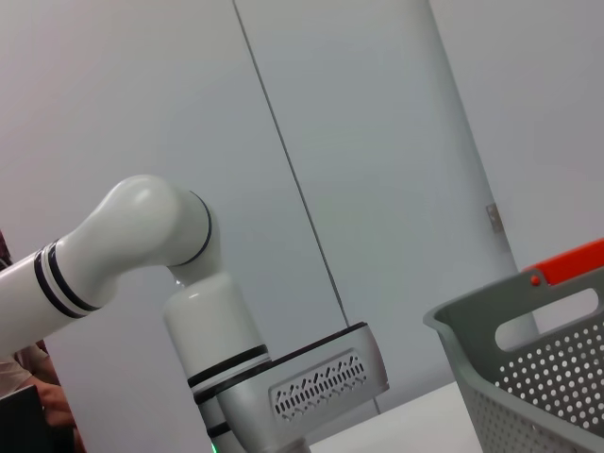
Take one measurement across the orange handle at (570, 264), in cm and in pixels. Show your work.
Physical size ≈ 2.4 cm
Opposite edges: (565, 252), (575, 276)
Apparent size = √((575 - 565)² + (276 - 252)²) = 26 px
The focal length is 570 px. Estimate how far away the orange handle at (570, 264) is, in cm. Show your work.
Distance from the camera = focal length × physical size / apparent size = 570 × 2.4 / 26 = 52.6 cm
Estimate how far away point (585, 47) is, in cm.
64.1
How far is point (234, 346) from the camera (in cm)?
41.9
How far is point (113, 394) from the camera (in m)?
0.79
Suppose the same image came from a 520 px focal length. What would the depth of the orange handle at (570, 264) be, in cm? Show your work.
Distance from the camera = focal length × physical size / apparent size = 520 × 2.4 / 26 = 48.0 cm
